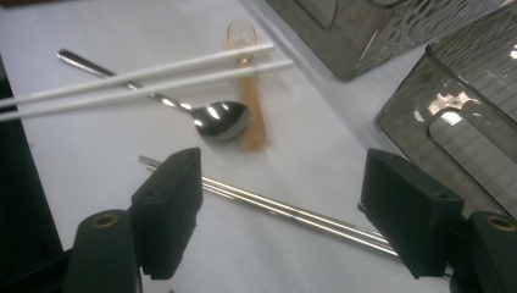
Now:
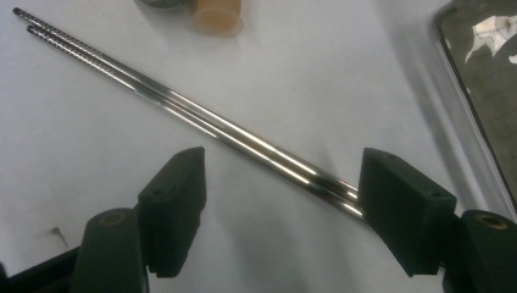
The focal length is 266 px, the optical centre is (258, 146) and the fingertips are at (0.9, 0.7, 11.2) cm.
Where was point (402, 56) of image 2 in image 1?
[364, 143]
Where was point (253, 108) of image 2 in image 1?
[283, 189]
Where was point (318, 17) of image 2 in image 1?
[310, 131]
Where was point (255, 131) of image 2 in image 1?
[283, 201]
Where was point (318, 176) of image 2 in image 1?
[332, 223]
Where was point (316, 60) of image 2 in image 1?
[314, 154]
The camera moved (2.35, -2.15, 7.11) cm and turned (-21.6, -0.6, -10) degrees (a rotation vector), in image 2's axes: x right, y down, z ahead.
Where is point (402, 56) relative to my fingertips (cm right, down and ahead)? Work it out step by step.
Same point in image 1: (364, 143)
Lens distortion: small
Corrected for the turn = (364, 143) rotated by (21.6, 0.6, 10) degrees = (382, 59)
Shift in x = 382 - 402 = -20 px
Pixels from centre = 382 - 258 = 124 px
Depth = (focal length * move right - pixels from centre * move ahead) / shift = (266 * 2.35 - 124 * 7.11) / (-20) = (625.1 - 881.64) / (-20) = -256.54 / (-20) = 12.8 cm
Right of the camera = (x - centre x) * depth / focal length = (402 - 258) * 12.8 / 266 = 6.9 cm
Down from the camera = (y - centre y) * depth / focal length = (56 - 146) * 12.8 / 266 = -4.3 cm
From the fingertips = (right, down, depth) - fingertips = (6.9, -4.3, 12.8) - (0.9, 0.7, 11.2) = (6.0, -5.0, 1.6) cm
Would closing now pinch that exact spot? no
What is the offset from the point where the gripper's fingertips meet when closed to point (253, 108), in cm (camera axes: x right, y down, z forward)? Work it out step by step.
Same point in image 1: (283, 189)
Lens distortion: small
Corrected for the turn = (283, 189) rotated by (21.6, 0.6, 10) degrees = (287, 92)
Shift in x = 287 - 253 = 34 px
Pixels from centre = 287 - 258 = 29 px
Depth = (focal length * move right - pixels from centre * move ahead) / shift = (266 * 2.35 - 29 * 7.11) / 34 = (625.1 - 206.19) / 34 = 418.91 / 34 = 12.3 cm
Right of the camera = (x - centre x) * depth / focal length = (253 - 258) * 12.3 / 266 = -0.2 cm
Down from the camera = (y - centre y) * depth / focal length = (108 - 146) * 12.3 / 266 = -1.8 cm
From the fingertips = (right, down, depth) - fingertips = (-0.2, -1.8, 12.3) - (0.9, 0.7, 11.2) = (-1.1, -2.5, 1.1) cm
Would closing now pinch that exact spot? no
